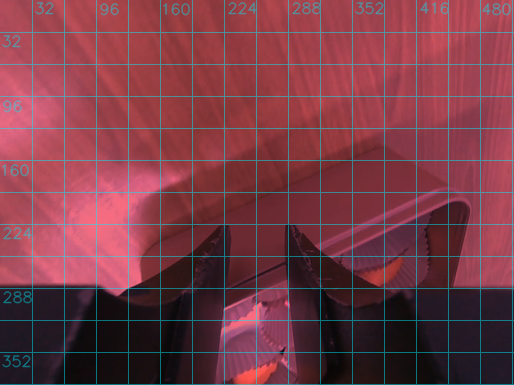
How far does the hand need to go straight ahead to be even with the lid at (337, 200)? 1.1 inches
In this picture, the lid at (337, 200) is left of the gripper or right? right
